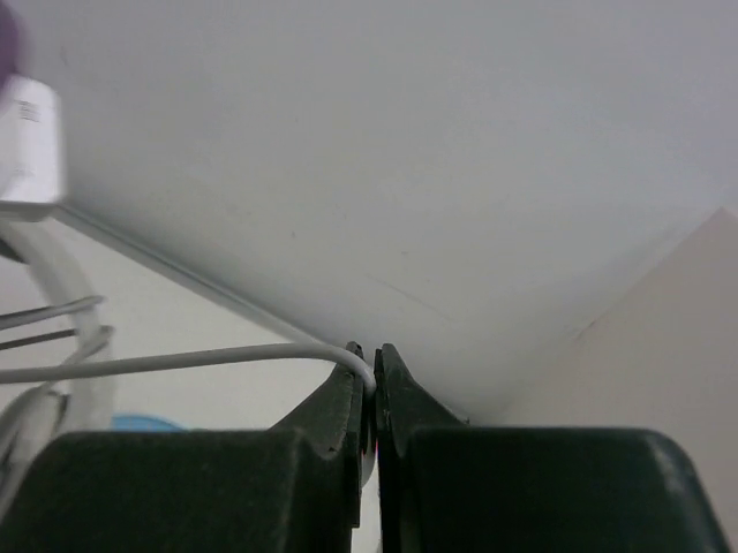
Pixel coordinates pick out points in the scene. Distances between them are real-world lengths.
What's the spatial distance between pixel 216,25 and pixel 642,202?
63.3 centimeters
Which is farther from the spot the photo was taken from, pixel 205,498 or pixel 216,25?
pixel 216,25
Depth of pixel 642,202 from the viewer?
64.4 centimeters
